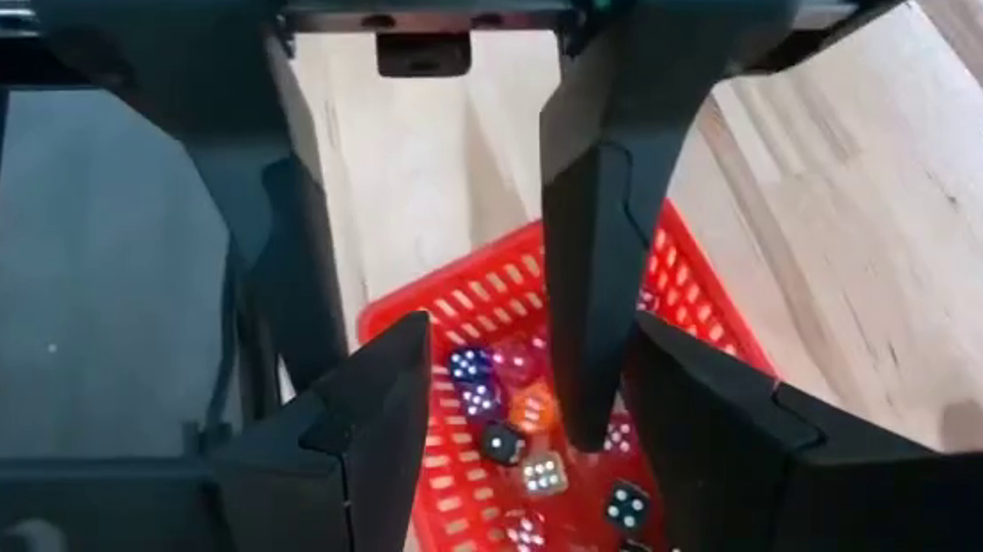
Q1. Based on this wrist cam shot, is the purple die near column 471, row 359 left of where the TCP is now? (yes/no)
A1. Yes.

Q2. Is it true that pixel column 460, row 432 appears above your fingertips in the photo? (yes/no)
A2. No.

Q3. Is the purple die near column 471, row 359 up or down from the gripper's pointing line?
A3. It's down.

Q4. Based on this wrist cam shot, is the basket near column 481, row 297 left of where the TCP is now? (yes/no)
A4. Yes.

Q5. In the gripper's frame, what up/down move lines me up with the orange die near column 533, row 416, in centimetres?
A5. Go 8.6 centimetres down.

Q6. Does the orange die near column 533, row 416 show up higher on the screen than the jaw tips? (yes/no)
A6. No.

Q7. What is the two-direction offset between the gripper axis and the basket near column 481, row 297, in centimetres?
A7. Move 1.1 centimetres left and 4.3 centimetres down.

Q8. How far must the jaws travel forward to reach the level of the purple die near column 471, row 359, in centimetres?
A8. Roughly 10.2 centimetres ahead of the tips.

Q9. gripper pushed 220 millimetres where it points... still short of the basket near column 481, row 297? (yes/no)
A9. No.

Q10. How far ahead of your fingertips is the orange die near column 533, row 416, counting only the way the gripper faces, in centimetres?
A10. About 8.5 centimetres.

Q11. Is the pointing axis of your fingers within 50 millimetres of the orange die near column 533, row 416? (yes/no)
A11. No.

